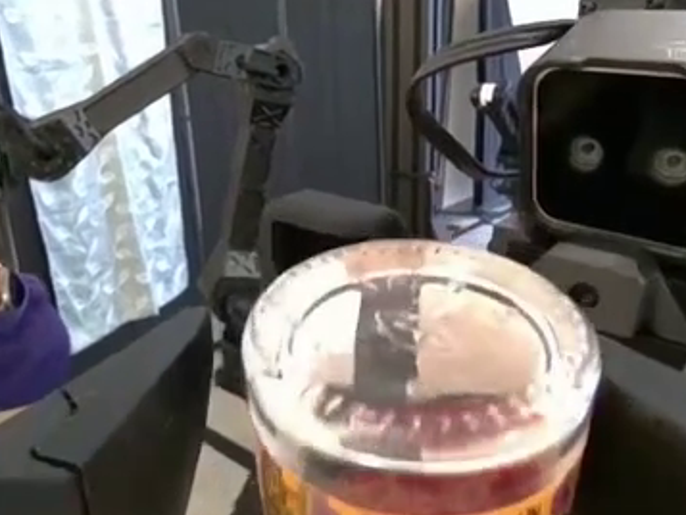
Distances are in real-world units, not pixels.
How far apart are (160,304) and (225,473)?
39.53 inches

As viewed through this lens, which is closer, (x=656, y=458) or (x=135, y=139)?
(x=656, y=458)

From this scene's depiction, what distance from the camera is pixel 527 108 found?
142 mm

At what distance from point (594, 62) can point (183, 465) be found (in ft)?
0.37

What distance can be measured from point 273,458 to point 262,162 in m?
0.64

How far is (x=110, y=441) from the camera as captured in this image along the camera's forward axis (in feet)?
0.21

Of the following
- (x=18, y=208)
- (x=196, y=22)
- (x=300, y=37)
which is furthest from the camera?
(x=300, y=37)

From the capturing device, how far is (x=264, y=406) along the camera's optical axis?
6.7 centimetres

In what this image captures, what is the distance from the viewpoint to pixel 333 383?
7.0cm

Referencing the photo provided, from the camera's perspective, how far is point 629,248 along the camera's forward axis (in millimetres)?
146

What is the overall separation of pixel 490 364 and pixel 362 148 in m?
3.36

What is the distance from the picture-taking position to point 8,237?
78.02 inches

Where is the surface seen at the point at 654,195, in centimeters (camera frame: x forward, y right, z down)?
(13.8, 6.7, -1.4)

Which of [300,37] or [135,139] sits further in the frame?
[300,37]

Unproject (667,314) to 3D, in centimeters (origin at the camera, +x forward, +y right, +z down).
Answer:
(13.9, 7.0, 1.2)

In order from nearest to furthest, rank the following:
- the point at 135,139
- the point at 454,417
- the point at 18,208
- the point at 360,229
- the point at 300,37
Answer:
the point at 454,417, the point at 360,229, the point at 18,208, the point at 135,139, the point at 300,37

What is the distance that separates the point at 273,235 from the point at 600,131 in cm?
9.0

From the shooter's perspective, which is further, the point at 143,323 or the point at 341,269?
the point at 143,323

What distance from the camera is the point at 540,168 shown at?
0.15 m

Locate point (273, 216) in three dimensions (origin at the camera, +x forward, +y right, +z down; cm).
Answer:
(17.9, -2.0, -1.2)

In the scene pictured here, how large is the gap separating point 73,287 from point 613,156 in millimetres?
2380

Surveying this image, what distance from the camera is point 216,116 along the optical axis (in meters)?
2.92

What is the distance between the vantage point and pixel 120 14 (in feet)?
7.80
